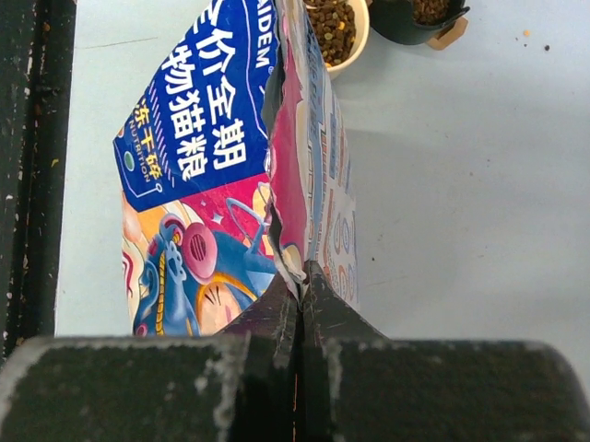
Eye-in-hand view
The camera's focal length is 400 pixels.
(1) Depth to the pet food @ <331, 23>, please. Report lengths in millimetres.
Solution: 406mm
(2) More than 800mm between the camera and the spot at pixel <88, 201>? (yes/no)
Solution: no
(3) Checking: how far is the pet food @ <331, 23> from the cup @ <402, 25> (millimetres)?
Solution: 90mm
(4) please estimate depth for the cup @ <402, 25>
Report lengths in millimetres.
Solution: 439mm
(5) Which lies at a shorter distance from the camera: the spot at pixel <83, 253> or the spot at pixel <326, 185>?
Solution: the spot at pixel <326, 185>
